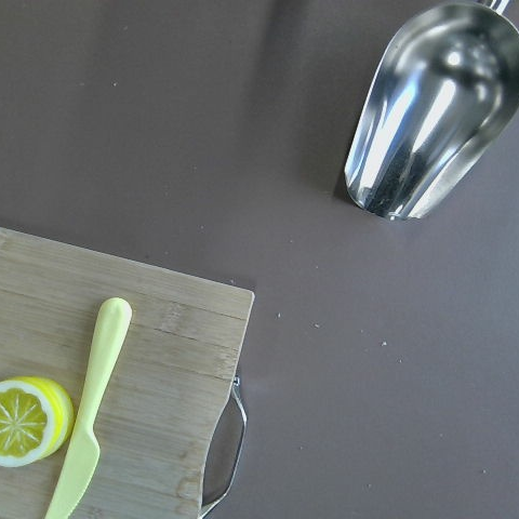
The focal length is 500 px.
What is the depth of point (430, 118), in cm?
34.5
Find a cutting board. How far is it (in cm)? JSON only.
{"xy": [2, 303], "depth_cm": 35.1}
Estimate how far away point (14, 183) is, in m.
0.368
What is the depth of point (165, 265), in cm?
36.9
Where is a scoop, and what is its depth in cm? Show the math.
Location: (449, 87)
Endpoints: (379, 63), (489, 145)
Apparent size = sqrt((489 - 379)^2 + (145 - 63)^2) = 137 px
Physical size ≈ 9.4 cm
Depth = focal length * physical size / apparent size = 500 * 9.4 / 137 = 34.3 cm
